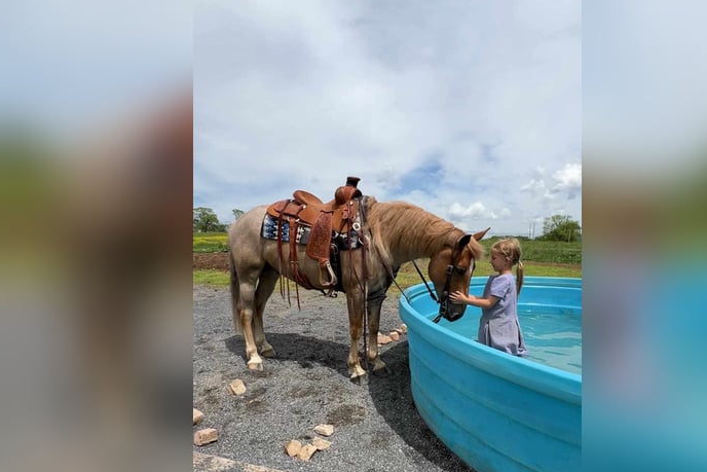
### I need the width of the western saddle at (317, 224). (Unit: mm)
Around 647 millimetres, I'd say.

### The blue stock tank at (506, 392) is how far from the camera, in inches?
About 76.5 inches.

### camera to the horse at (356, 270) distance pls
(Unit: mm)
Somewhere near 3234 millimetres.

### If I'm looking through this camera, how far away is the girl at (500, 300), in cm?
Estimated at 261.7 centimetres.

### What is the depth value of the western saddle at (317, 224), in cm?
The western saddle at (317, 224) sits about 327.0 centimetres away.

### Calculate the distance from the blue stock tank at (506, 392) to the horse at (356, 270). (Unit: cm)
Around 164.1 centimetres.

